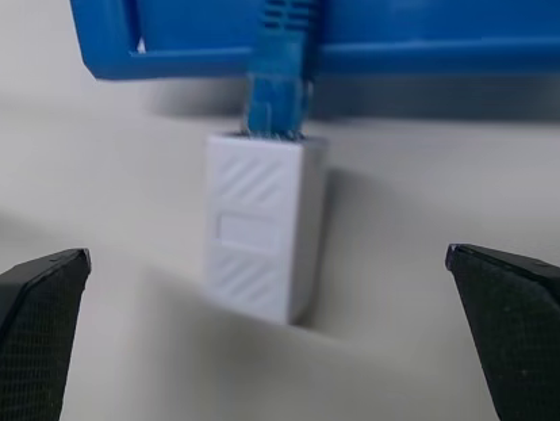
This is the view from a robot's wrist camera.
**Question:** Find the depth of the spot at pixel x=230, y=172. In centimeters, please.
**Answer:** ~10.4 centimeters

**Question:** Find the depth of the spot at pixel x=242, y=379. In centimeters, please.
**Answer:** ~12.7 centimeters

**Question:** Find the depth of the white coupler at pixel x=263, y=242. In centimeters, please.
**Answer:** ~10.5 centimeters

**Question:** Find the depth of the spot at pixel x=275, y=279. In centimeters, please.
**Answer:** ~10.7 centimeters

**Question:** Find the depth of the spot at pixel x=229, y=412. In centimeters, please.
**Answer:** ~12.4 centimeters

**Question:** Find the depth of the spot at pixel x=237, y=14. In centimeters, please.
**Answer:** ~10.6 centimeters

